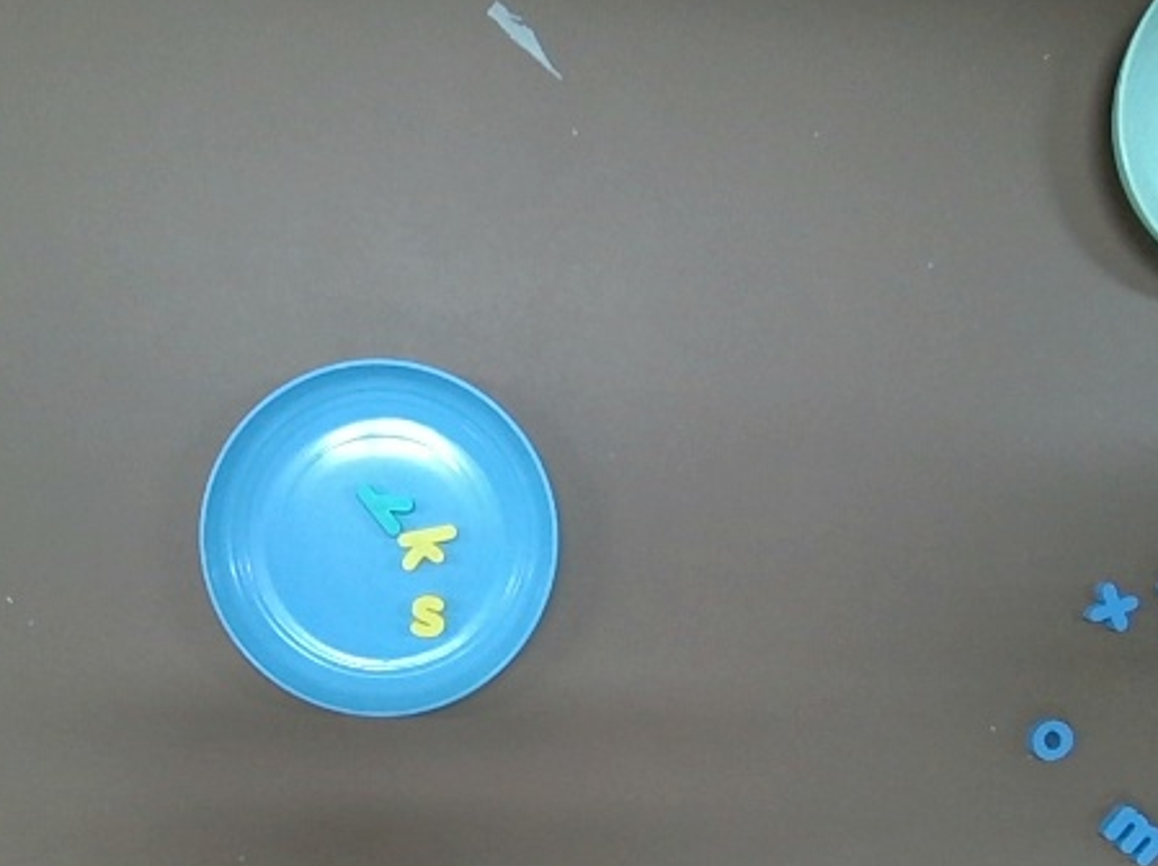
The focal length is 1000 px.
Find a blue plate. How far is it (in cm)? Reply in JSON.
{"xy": [375, 511], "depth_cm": 56.5}
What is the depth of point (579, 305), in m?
0.57
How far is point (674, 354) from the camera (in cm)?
57.1
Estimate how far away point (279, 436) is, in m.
0.56
